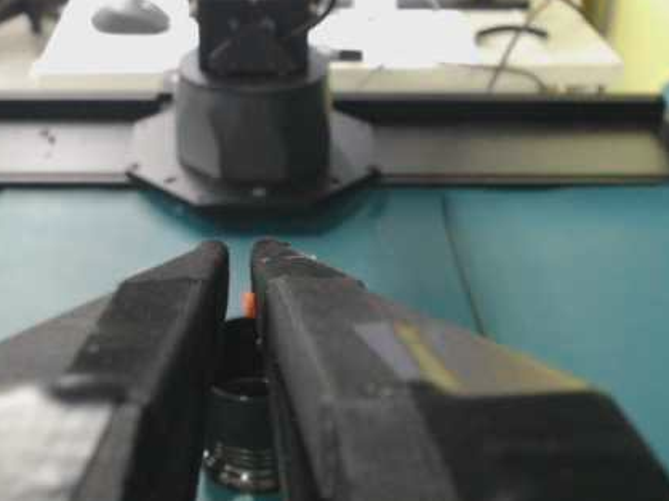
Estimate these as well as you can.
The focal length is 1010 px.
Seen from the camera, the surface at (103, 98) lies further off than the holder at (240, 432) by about 45.6 centimeters.
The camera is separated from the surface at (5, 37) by 299.2 centimeters.
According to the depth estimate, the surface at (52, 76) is 107.0 centimeters from the camera.
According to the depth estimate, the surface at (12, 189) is 80.9 centimeters from the camera.
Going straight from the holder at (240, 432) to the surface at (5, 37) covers 277.3 centimeters.
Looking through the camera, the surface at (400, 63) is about 112.4 centimeters away.
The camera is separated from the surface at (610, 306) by 68.8 centimeters.
